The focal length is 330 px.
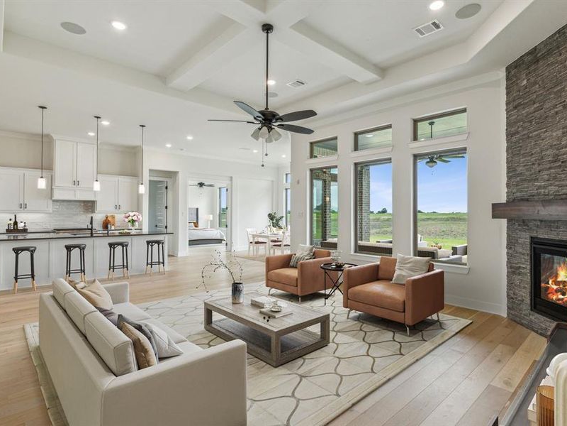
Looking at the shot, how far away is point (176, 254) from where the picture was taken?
1048cm

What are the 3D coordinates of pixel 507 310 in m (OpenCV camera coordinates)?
(2.96, 1.28, 4.31)

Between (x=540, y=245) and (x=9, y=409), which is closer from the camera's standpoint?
(x=9, y=409)

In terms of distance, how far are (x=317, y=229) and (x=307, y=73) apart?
328 cm

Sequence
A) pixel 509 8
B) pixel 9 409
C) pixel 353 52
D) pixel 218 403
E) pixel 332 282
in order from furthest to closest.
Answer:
pixel 332 282, pixel 353 52, pixel 509 8, pixel 9 409, pixel 218 403

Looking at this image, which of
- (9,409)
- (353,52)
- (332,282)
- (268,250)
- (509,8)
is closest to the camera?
(9,409)

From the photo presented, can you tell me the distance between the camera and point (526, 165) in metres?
3.96

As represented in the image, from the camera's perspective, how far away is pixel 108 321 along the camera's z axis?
202 cm

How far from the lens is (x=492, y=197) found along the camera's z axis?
457 cm

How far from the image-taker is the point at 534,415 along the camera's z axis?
1121mm

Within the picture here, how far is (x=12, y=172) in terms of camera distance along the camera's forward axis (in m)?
7.95

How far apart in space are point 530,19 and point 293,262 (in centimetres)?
431

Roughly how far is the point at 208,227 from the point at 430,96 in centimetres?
1297

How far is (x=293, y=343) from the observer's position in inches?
131

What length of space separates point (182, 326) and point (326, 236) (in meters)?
3.89

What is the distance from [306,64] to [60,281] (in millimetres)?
4121

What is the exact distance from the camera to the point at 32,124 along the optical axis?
7.37m

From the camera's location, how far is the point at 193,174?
10747mm

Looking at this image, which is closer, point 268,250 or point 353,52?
point 353,52

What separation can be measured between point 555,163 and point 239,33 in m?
3.74

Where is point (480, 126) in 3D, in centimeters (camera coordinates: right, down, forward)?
(280, -122, 465)

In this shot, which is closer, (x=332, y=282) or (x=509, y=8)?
(x=509, y=8)

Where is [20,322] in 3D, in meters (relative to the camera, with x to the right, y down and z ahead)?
(-3.33, 1.39, 4.30)
